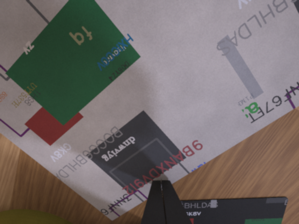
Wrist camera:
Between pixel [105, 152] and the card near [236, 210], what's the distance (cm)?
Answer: 11.3 centimetres.
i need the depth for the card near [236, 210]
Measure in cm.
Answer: 13.9 centimetres.
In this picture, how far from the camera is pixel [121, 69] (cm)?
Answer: 10.1 centimetres.
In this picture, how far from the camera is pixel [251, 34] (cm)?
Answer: 9.3 centimetres.
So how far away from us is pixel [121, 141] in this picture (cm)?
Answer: 11.8 centimetres.
